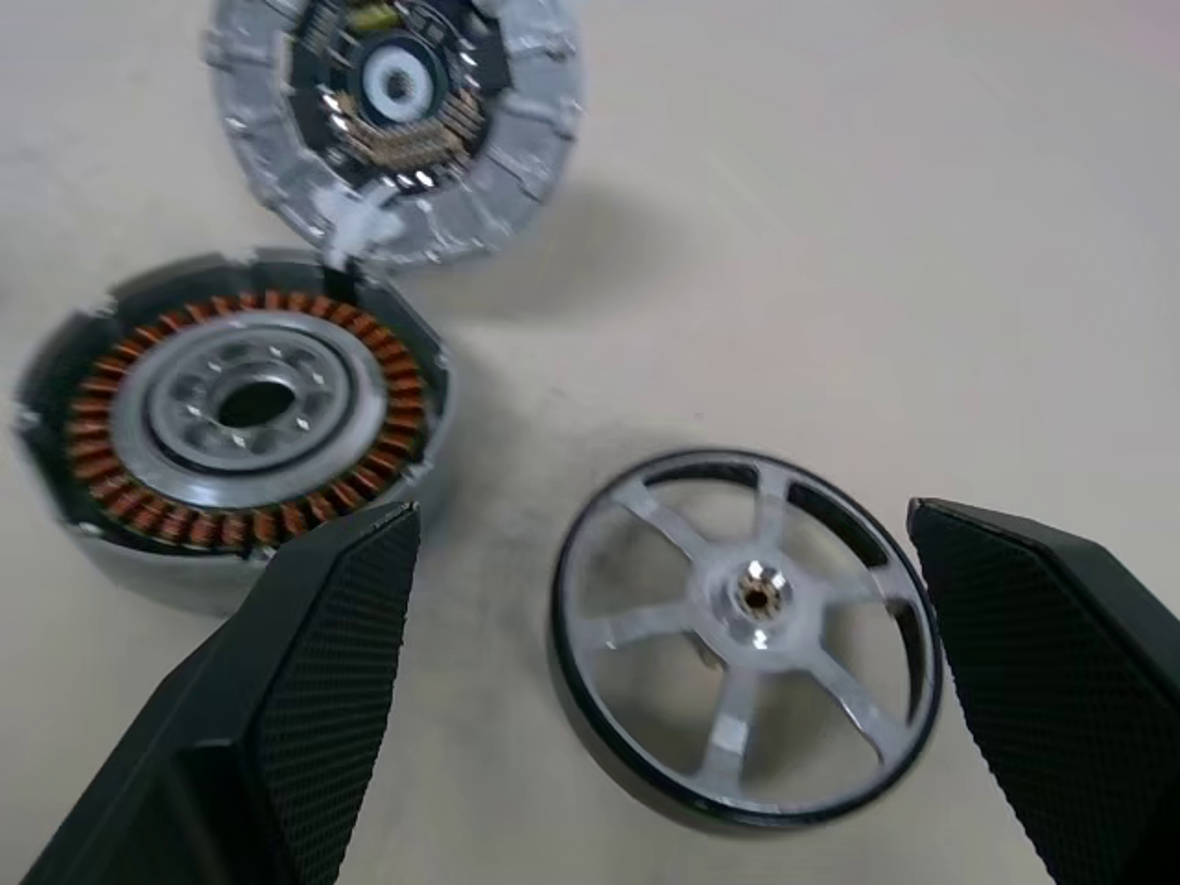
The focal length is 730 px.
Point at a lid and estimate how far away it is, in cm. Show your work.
Position in the image: (402, 128)
Edge pixels: (231, 136), (574, 136)
Size in the image = 574 - 231 = 343 px
Actual size ≈ 8.8 cm
Distance from the camera = focal length * actual size / size in the image = 730 * 8.8 / 343 = 18.7 cm
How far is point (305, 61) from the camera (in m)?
0.181
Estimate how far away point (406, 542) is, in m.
0.097
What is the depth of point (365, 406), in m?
0.173
